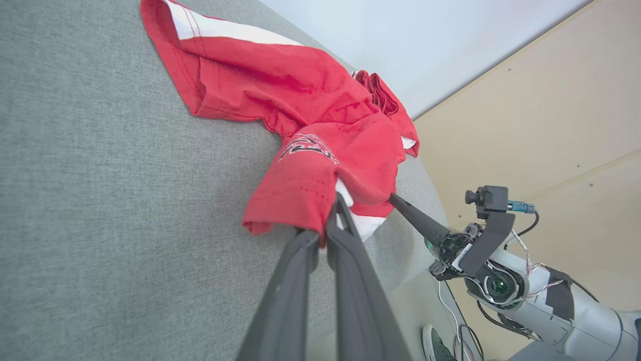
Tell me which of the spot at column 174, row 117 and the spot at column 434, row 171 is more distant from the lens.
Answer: The spot at column 434, row 171.
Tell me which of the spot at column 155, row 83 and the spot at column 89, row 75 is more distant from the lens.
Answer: The spot at column 155, row 83.
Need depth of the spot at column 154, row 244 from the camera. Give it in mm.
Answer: About 144 millimeters.
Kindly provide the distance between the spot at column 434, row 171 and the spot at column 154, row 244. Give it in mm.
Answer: About 1186 millimeters.
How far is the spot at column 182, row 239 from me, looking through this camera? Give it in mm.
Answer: About 157 millimeters.
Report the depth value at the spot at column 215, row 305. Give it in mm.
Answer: About 159 millimeters.
